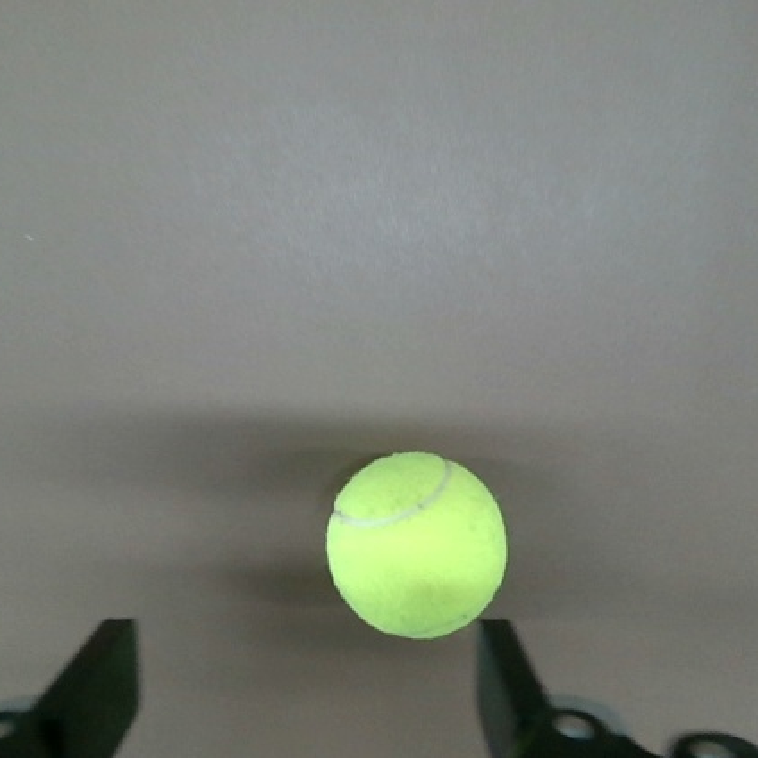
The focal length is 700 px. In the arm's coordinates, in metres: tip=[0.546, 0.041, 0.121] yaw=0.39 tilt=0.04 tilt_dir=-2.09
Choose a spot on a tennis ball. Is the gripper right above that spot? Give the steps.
Tennis ball: at (413, 537)
Going straight down, the gripper lands at: (328, 536)
Offset right in the image ~ 0.029 m
Offset up in the image ~ 0.005 m
Image right, in the arm's axes = (cos(yaw), sin(yaw)) = (cos(0.39), sin(0.39)) = (0.925, 0.380)
Image up, in the arm's axes = (-sin(yaw), cos(yaw)) = (-0.380, 0.925)
Move = offset right * image right + offset up * image up = 0.029 * (0.925, 0.380) + 0.005 * (-0.380, 0.925) = (0.025, 0.016) m
New position = tip + move = (0.546, 0.041) + (0.025, 0.016) = (0.571, 0.057) m
Distance to move = sqrt(0.025**2 + 0.016**2) = 0.030 m
Lined up (within 0.02 m)? 0.030 >= 0.02, so no
